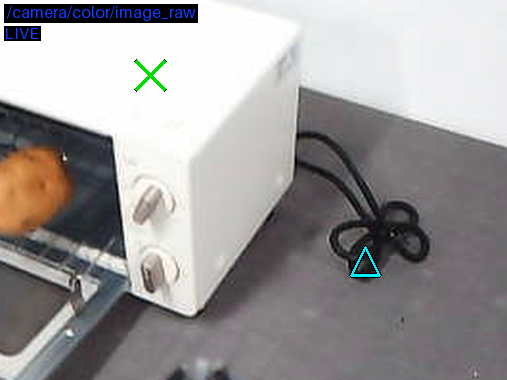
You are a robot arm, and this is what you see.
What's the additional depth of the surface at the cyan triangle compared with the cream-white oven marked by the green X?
5.0 in
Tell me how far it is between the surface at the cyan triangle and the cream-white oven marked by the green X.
10.8 in
